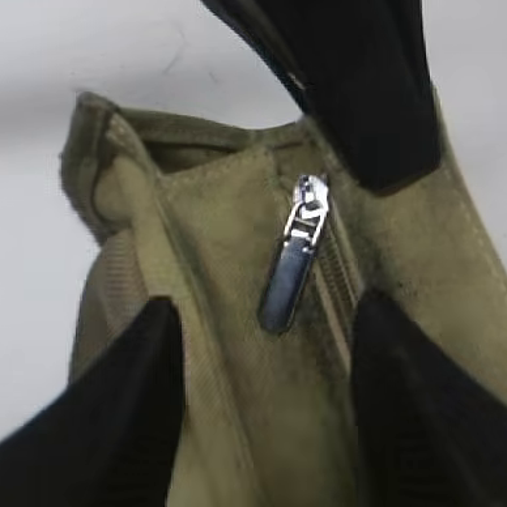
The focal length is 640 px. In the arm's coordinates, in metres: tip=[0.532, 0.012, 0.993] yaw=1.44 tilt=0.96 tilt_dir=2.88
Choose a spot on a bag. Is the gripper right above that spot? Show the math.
Bag: at (186, 201)
Spot straight below the gripper: (227, 421)
Gap right in the picture ≈ -0.015 m
Gap up in the picture ≈ 0.064 m
Picture right, in the arm's axes = (cos(yaw), sin(yaw)) = (cos(1.44), sin(1.44)) = (0.130, 0.991)
Picture up, in the arm's axes = (-sin(yaw), cos(yaw)) = (-0.991, 0.130)
Move = gap right × picture right + gap up × picture up = -0.015 × (0.130, 0.991) + 0.064 × (-0.991, 0.130) = (-0.065, -0.007) m
Target = tip + move = (0.532, 0.012) + (-0.065, -0.007) = (0.467, 0.005) m
Length of the move = √((-0.065)² + (-0.007)²) = 0.065 m
Lined up (within 0.02 m)? 0.065 ≥ 0.02, so no
